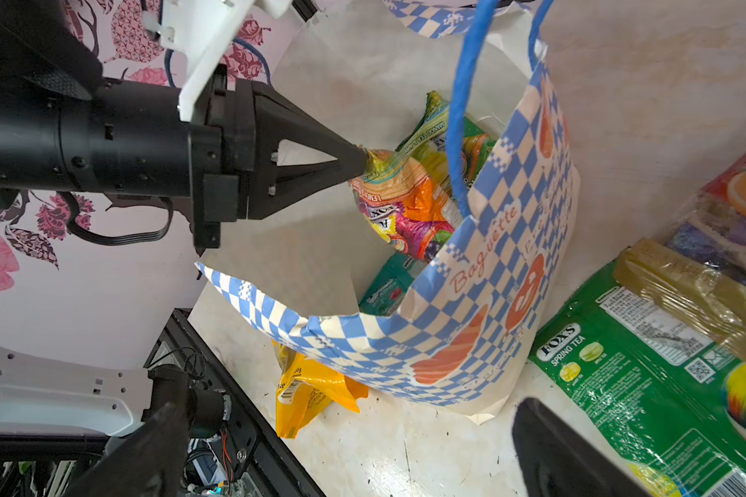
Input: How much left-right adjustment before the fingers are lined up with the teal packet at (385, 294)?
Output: 1.6 in to the right.
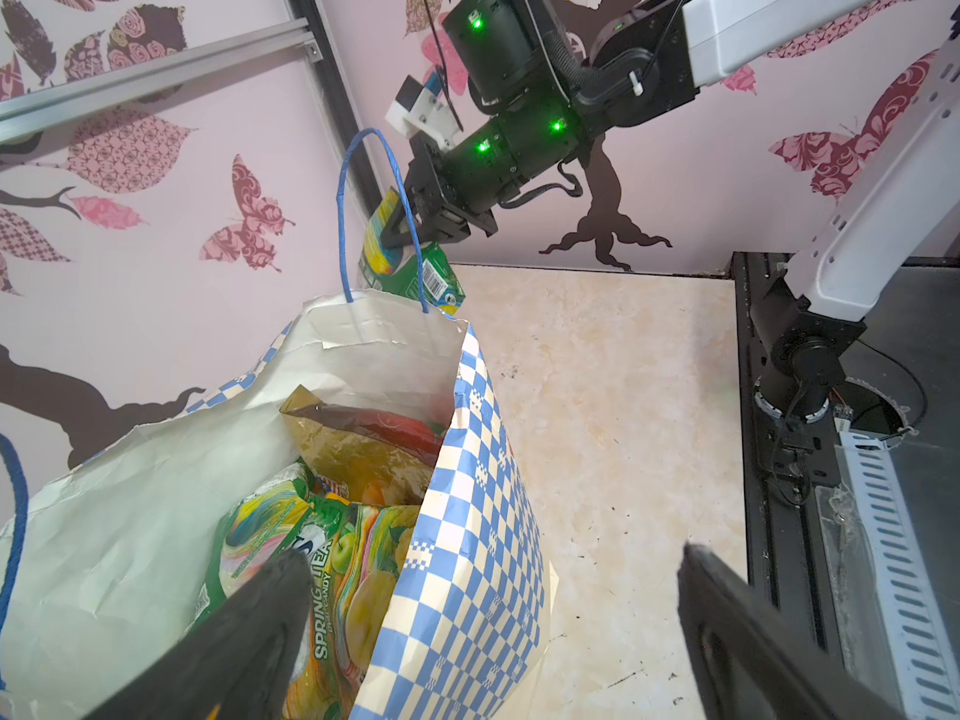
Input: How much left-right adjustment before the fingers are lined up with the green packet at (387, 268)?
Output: 3.9 in to the left.
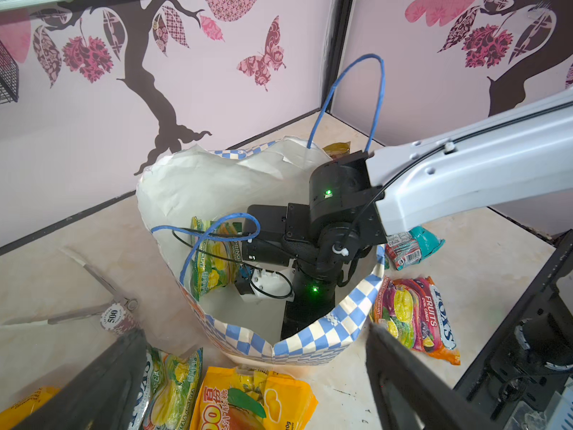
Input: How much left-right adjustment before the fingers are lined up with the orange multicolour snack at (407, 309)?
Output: 10.4 in to the right.
